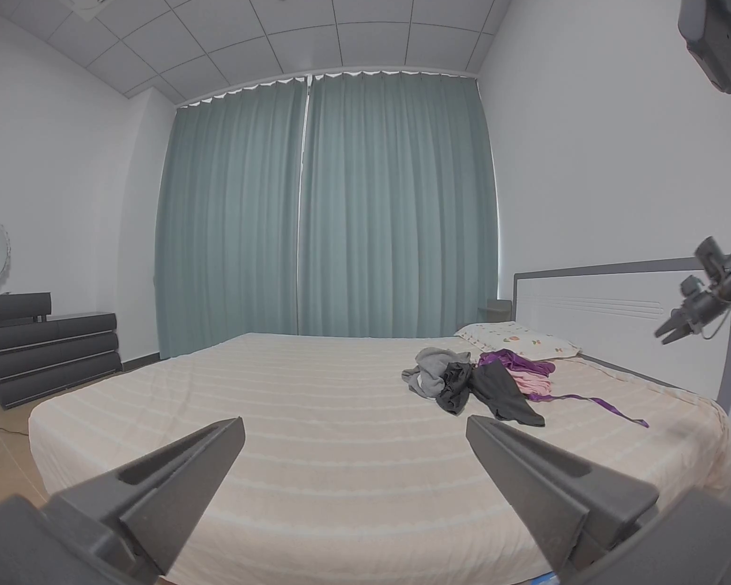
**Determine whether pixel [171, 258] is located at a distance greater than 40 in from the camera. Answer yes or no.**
yes

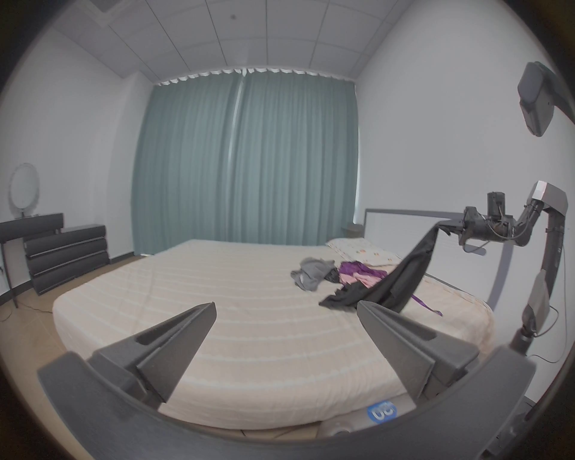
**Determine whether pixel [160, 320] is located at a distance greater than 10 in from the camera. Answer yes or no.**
yes

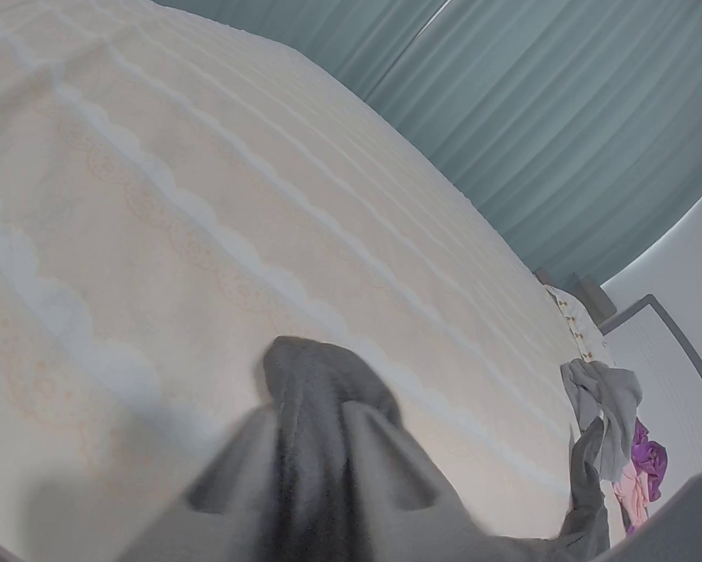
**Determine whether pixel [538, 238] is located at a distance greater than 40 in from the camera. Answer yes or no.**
yes

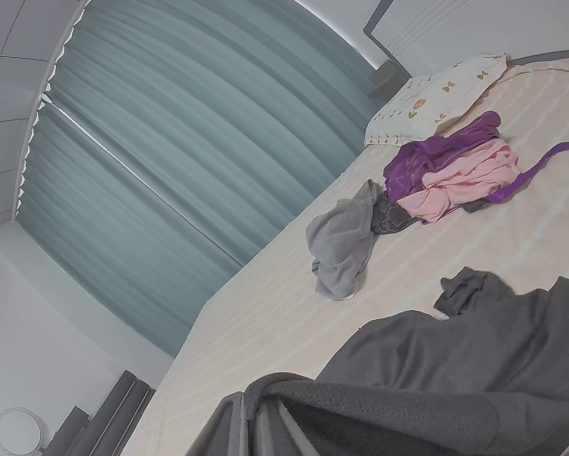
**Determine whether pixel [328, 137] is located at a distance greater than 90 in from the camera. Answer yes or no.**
no

